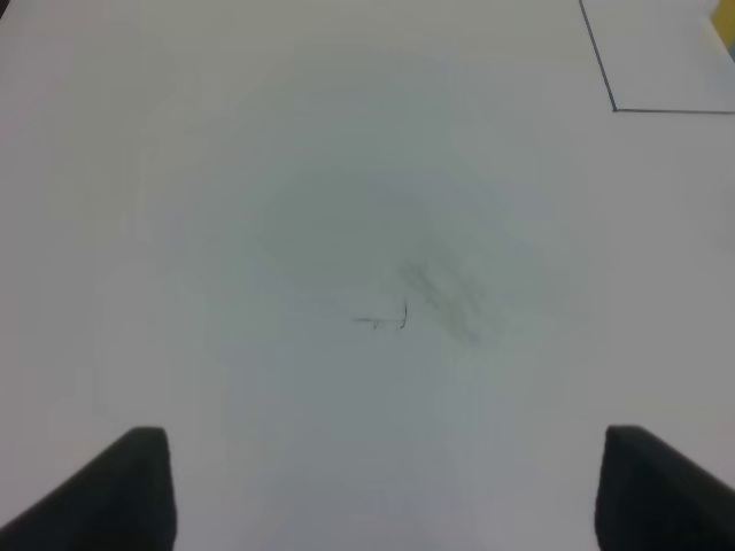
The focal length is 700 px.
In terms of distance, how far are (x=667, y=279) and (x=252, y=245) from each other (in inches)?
9.85

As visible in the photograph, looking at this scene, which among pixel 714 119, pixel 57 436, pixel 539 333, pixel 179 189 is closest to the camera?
pixel 57 436

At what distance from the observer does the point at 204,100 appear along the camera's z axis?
493 millimetres

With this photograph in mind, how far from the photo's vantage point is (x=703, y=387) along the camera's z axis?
0.382 meters

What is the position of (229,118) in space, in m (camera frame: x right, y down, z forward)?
(-0.095, -0.106, 0.485)

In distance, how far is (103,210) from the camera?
0.437 m

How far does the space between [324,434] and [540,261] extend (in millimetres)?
169

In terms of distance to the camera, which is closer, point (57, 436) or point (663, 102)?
point (57, 436)

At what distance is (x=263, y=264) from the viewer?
41.8 cm

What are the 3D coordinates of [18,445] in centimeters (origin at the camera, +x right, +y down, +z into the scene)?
(-17.4, 8.7, 35.4)

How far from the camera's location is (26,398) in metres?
0.368

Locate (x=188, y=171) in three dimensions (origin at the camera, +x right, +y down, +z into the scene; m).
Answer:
(-0.115, -0.065, 0.457)

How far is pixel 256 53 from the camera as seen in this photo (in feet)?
1.715

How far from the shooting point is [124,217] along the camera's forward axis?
1.427 ft

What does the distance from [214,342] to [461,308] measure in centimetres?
14.2

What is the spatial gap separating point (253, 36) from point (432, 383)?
0.311 m

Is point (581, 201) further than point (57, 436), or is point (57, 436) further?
point (581, 201)

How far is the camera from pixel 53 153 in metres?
0.463

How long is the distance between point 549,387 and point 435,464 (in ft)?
0.253

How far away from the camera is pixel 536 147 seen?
0.477 m

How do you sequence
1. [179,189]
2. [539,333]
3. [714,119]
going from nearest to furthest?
[539,333]
[179,189]
[714,119]

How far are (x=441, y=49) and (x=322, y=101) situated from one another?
4.16 inches

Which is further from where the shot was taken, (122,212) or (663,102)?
(663,102)
